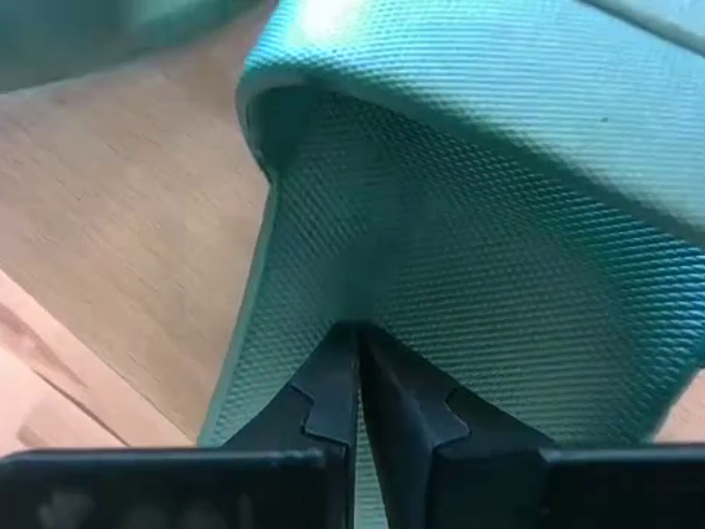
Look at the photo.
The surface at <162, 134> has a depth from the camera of 270 mm.
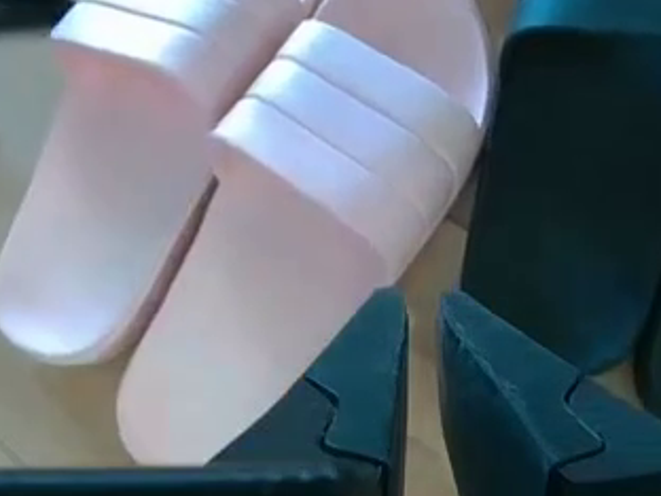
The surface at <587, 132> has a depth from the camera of 255 mm.
